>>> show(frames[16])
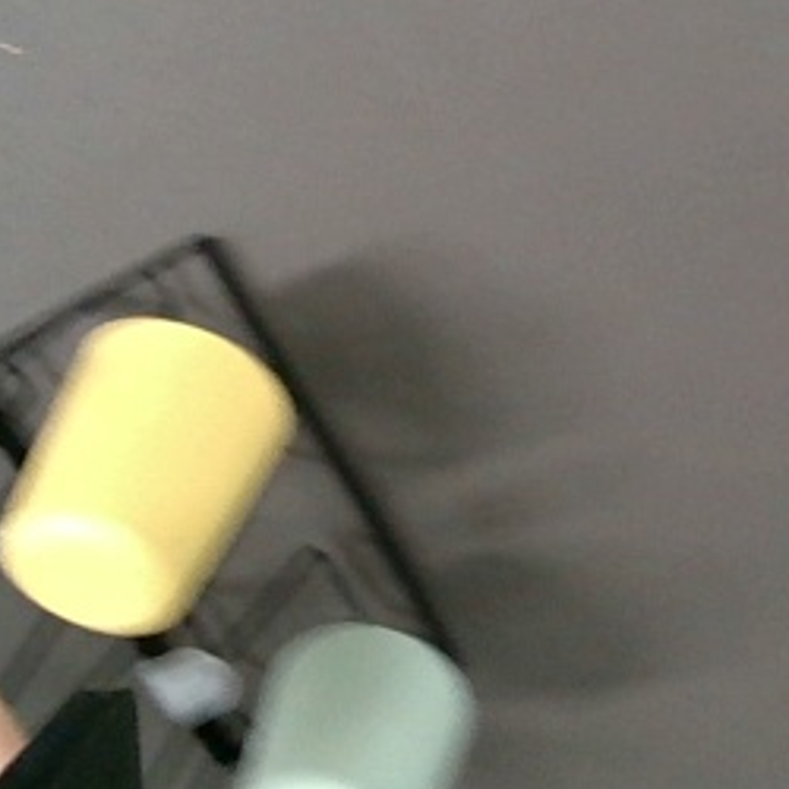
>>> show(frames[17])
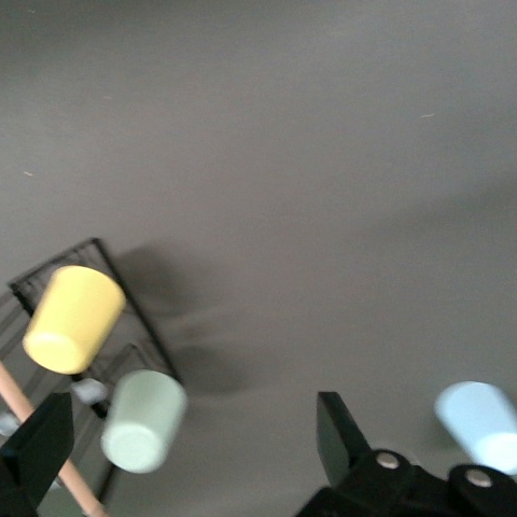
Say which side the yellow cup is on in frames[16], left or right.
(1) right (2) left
2
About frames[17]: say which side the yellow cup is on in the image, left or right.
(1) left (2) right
1
